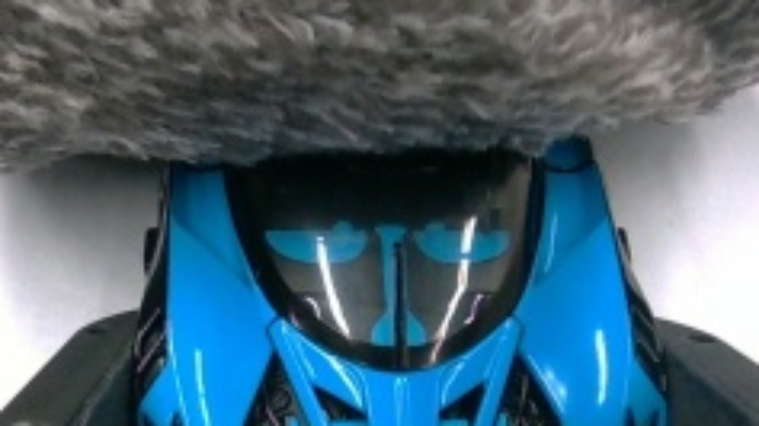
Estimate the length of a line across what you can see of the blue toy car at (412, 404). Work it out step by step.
Actual span ≈ 6.0 cm
Edge pixels: (135, 422), (665, 388)
Apparent span = √((665 - 135)² + (422 - 388)²) = 531 px
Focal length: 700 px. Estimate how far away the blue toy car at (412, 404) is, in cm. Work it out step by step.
Distance from the camera = focal length × actual span / apparent span = 700 × 6.0 / 531 = 7.9 cm
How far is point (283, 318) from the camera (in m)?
0.077
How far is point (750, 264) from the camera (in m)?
0.121
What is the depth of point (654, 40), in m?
0.078
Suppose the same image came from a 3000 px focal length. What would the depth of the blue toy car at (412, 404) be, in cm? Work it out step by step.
Distance from the camera = focal length × actual span / apparent span = 3000 × 6.0 / 531 = 33.9 cm
